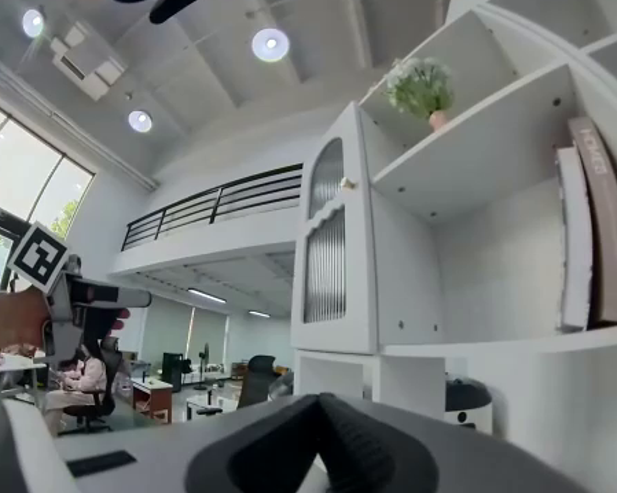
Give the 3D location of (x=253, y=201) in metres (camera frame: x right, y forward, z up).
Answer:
(-0.789, 3.003, 0.666)

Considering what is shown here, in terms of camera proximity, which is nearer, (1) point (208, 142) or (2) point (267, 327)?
(1) point (208, 142)

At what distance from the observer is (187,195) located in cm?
359.8

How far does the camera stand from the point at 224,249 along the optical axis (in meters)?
2.573

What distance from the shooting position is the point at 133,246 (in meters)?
3.820

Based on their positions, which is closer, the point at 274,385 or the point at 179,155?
the point at 274,385

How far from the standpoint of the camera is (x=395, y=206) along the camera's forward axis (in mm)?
424

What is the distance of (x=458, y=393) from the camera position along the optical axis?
0.682m

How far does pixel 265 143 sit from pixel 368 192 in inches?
137.36

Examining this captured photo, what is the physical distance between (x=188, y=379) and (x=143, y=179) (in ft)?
17.154

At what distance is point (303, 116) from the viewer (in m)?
3.353

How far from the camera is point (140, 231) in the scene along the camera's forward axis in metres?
3.883

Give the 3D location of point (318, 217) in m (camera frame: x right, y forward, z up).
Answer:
(0.025, 0.544, 0.075)

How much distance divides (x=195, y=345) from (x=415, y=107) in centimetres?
668.2

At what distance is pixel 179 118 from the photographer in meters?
3.912

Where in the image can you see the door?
[327,258]

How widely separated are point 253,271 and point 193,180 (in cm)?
210.6
